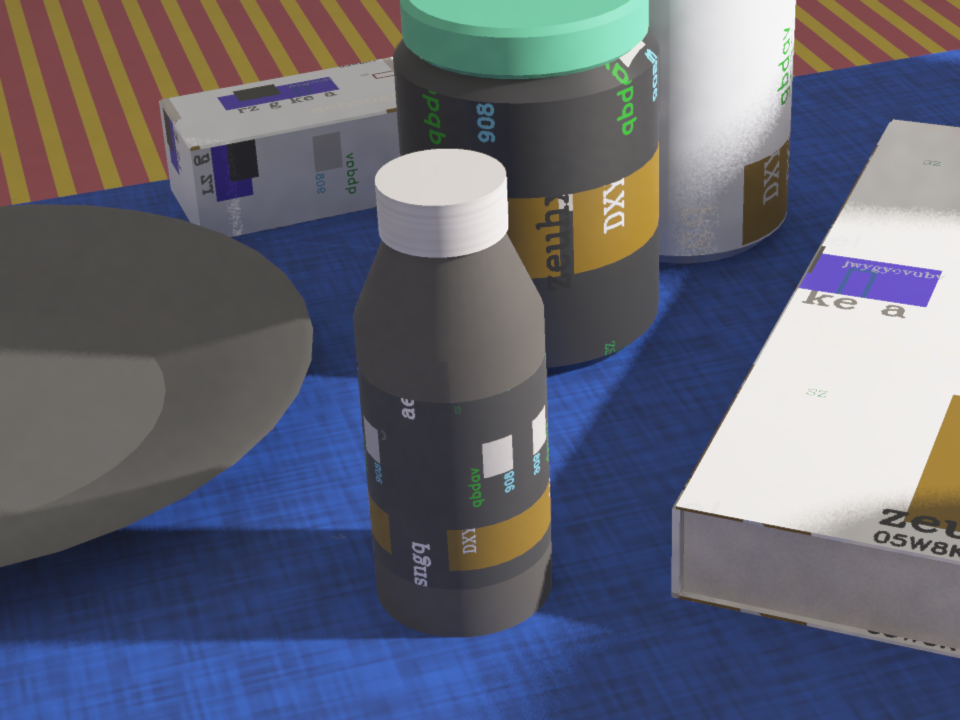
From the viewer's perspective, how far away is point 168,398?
1.933 ft

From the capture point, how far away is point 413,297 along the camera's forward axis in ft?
1.485

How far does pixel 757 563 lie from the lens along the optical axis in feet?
1.611

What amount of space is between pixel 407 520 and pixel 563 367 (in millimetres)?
128

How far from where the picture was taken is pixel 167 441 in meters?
0.563

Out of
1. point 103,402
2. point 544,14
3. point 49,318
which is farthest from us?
point 49,318

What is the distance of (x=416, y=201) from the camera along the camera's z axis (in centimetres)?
44.4

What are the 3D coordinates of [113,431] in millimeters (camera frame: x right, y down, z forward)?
(-106, 21, 576)

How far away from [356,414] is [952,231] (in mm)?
190

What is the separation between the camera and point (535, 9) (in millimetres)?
554

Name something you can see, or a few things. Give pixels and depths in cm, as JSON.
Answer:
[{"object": "bottle", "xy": [453, 402], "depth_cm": 45.9}]

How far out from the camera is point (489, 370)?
0.457 m

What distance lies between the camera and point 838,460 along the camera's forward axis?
50.4 cm

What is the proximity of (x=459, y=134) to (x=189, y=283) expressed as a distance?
120 millimetres

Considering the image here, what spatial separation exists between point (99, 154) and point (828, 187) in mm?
1898

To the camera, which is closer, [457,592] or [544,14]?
[457,592]

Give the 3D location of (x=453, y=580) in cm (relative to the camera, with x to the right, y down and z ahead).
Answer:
(-0.6, 5.4, 48.5)

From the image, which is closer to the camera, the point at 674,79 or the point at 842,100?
the point at 674,79
